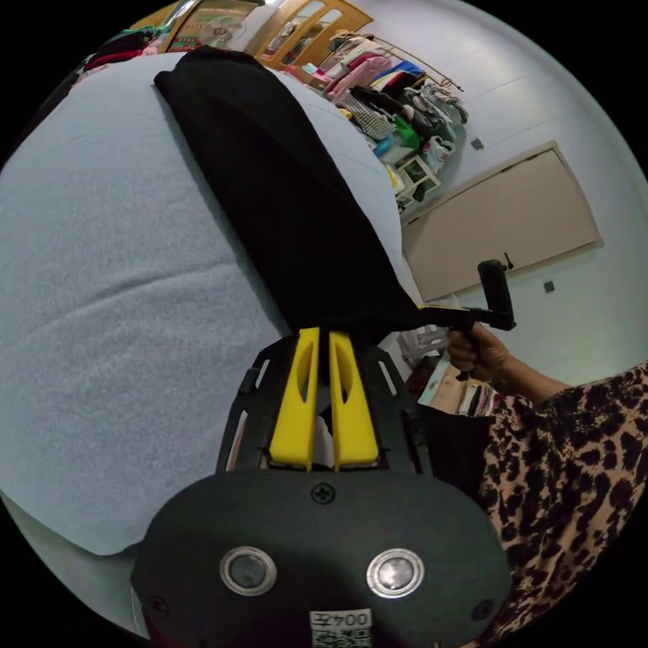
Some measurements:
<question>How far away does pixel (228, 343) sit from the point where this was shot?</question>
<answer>165 millimeters</answer>
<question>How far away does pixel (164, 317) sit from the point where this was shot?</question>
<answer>137 millimeters</answer>
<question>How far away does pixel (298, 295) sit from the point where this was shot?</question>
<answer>196 millimeters</answer>
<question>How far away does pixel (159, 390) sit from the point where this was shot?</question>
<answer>120 millimeters</answer>
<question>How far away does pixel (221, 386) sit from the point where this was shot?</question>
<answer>151 millimeters</answer>
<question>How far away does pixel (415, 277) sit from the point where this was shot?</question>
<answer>2189 millimeters</answer>
